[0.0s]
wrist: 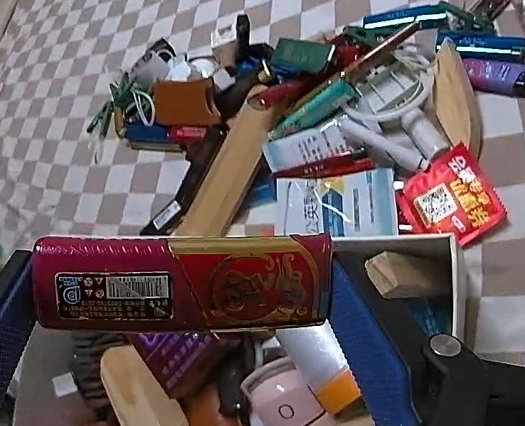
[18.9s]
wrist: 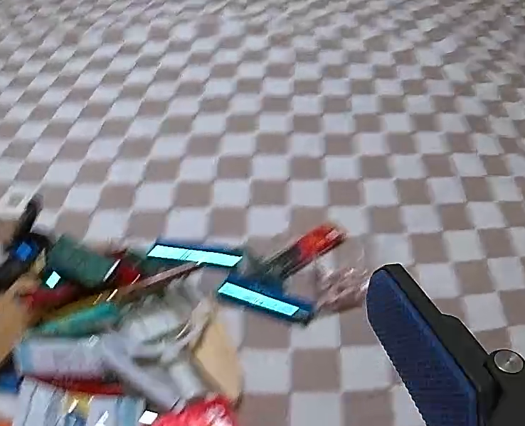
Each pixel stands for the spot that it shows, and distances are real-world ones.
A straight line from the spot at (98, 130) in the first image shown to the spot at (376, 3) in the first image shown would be 377 mm long.
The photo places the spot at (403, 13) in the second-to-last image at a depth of 354 mm.
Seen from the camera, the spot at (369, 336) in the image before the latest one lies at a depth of 88 mm.
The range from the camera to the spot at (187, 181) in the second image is 460 mm.
